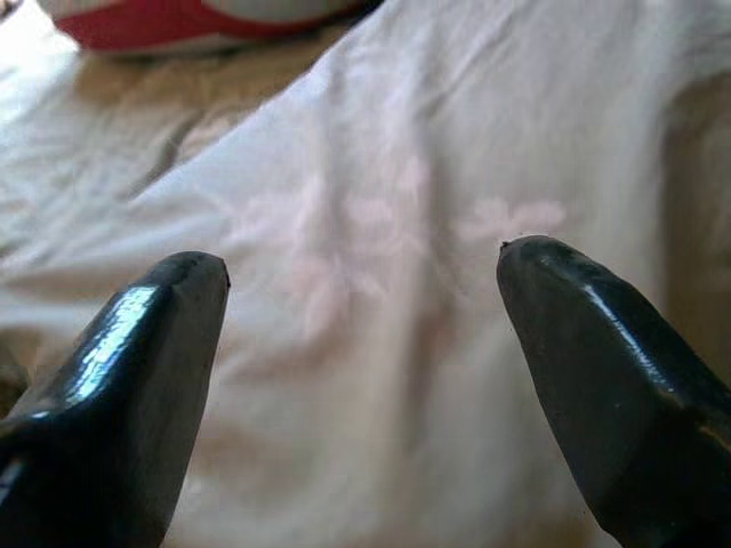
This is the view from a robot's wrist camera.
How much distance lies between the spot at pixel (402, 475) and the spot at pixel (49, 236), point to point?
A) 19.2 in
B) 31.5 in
A
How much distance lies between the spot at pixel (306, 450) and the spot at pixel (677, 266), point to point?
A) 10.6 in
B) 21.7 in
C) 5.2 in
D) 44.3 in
C
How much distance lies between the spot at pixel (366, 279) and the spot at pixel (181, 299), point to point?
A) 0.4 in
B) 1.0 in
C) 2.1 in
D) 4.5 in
D
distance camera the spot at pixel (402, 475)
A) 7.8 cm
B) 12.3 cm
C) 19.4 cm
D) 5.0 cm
B
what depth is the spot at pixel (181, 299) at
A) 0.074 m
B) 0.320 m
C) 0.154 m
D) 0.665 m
A
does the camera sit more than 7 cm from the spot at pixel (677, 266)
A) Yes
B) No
A
